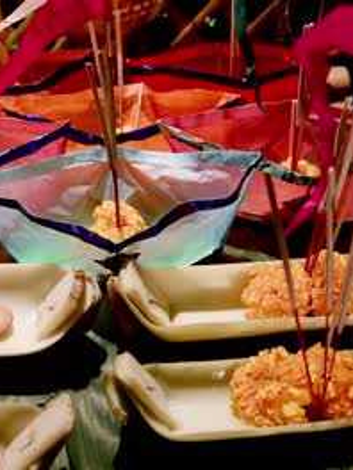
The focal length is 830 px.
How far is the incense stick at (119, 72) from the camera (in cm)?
66.7
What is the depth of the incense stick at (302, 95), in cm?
60.8
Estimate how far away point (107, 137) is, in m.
0.580
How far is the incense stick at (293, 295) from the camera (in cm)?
44.8
